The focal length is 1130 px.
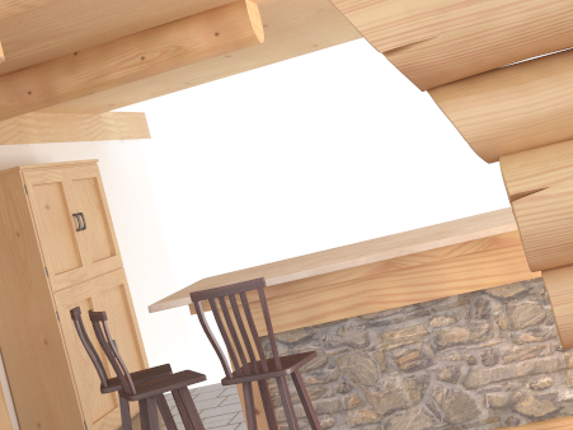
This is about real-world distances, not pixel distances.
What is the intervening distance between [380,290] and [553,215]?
1.97 m

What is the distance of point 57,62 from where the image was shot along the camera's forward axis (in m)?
8.15

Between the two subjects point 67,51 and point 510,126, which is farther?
point 67,51

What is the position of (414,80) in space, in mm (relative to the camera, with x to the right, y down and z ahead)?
(486, -513, 4384)

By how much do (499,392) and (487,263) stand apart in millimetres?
694

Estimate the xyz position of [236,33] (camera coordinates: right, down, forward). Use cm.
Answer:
(-35, -126, 786)

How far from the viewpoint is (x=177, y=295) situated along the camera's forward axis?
21.2ft

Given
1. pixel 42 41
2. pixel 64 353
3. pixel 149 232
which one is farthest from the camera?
pixel 149 232

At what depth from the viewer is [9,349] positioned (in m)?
9.25

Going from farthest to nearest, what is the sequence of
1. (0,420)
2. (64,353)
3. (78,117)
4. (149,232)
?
1. (149,232)
2. (78,117)
3. (64,353)
4. (0,420)

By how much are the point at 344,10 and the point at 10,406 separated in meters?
6.03

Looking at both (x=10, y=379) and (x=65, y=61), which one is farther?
(x=10, y=379)

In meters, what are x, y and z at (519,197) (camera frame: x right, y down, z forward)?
(0.85, -0.06, 4.28)

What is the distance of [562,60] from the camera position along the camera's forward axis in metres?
4.36

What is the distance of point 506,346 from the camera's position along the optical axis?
608 cm

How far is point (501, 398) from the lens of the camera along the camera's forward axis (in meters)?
6.08

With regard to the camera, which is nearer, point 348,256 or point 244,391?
point 244,391

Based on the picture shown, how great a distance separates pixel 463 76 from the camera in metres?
4.41

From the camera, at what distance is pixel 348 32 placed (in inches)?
453

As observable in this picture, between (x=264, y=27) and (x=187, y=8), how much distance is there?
2.00m

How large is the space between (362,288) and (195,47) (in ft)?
8.59

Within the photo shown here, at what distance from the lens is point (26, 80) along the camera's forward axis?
321 inches

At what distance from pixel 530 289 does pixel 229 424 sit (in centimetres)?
356
